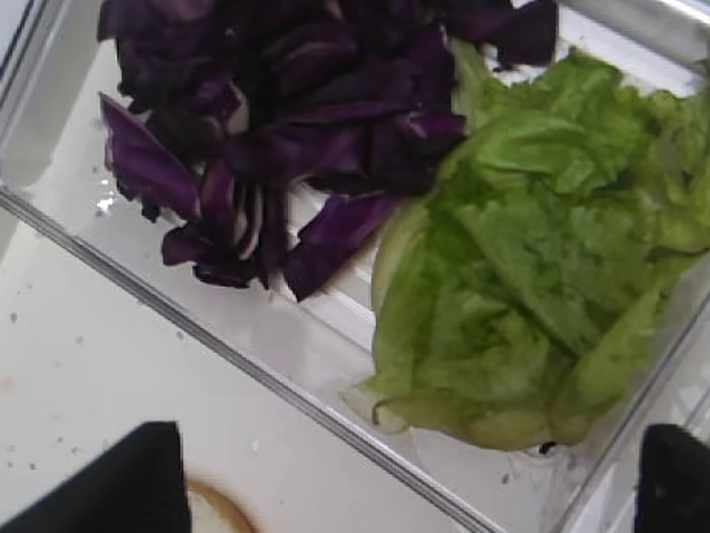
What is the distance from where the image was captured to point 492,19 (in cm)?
21.0

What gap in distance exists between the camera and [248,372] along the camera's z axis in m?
0.26

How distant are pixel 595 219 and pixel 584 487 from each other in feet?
0.22

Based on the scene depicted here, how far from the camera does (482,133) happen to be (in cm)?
20.7

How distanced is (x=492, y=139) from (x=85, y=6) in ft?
0.49

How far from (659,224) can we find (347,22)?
0.11m

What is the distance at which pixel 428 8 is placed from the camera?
215 millimetres

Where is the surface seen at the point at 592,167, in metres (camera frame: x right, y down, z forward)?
(0.064, -0.027, 0.199)

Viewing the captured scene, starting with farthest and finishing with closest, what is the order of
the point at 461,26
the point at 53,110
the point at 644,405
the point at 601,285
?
the point at 53,110 > the point at 461,26 > the point at 601,285 > the point at 644,405

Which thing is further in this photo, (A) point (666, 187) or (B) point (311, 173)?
(B) point (311, 173)

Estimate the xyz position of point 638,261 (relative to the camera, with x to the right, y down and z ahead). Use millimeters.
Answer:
(72, -1, 186)

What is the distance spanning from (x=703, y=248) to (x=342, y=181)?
10.6 cm

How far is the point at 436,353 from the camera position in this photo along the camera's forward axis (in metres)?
0.20

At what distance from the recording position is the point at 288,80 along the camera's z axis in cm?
22.4

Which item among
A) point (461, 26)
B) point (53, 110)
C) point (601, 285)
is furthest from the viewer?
point (53, 110)

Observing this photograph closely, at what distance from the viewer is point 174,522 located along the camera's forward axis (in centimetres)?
11.5

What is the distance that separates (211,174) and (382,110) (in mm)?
56

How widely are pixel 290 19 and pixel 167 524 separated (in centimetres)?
15.8

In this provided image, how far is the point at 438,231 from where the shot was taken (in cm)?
21.9

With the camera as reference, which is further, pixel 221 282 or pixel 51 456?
pixel 51 456

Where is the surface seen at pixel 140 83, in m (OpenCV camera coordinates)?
(-0.063, -0.054, 0.231)

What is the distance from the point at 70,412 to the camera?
284 mm

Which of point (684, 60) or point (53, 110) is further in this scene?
point (53, 110)
